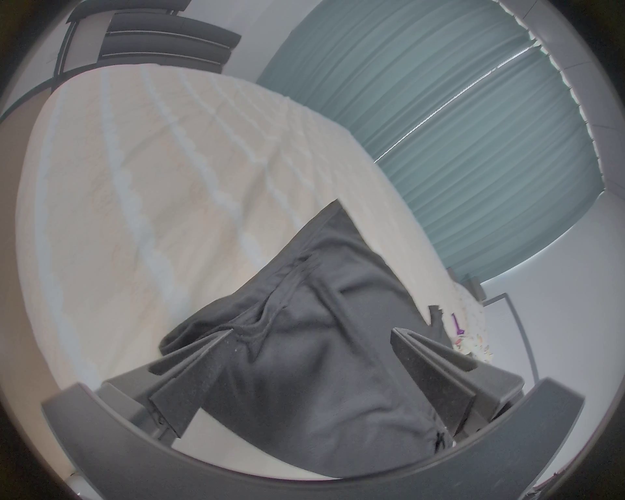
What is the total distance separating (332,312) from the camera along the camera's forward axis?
15.8 cm

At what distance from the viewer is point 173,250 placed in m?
0.10

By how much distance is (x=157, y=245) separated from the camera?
9.2 cm

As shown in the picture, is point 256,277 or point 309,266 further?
point 309,266

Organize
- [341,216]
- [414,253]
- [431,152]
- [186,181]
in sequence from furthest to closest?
[431,152], [414,253], [341,216], [186,181]

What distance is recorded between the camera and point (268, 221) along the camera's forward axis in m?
0.17

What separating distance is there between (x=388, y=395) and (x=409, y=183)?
1.59 meters

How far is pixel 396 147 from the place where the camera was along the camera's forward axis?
1226 mm

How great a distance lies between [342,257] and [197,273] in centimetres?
15.8

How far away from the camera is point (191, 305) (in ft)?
0.31

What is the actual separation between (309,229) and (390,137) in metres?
1.55

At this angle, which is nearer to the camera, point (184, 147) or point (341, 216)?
point (184, 147)

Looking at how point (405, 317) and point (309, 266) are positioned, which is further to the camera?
point (405, 317)

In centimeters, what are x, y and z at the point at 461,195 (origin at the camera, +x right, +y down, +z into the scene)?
(131.7, -47.9, 113.1)

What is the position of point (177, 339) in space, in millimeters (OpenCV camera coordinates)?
(-75, 50, 73)

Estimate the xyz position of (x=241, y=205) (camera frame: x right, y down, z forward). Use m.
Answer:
(-0.068, -0.043, 0.153)

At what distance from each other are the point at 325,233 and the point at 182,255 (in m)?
0.15

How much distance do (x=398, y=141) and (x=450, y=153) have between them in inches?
18.25

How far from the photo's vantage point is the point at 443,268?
105.8cm

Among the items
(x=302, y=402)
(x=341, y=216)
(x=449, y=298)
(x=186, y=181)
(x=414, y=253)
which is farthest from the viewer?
(x=449, y=298)

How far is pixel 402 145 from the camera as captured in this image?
3.912ft

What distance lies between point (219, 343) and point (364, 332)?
156 mm

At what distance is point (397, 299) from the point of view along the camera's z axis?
0.27m
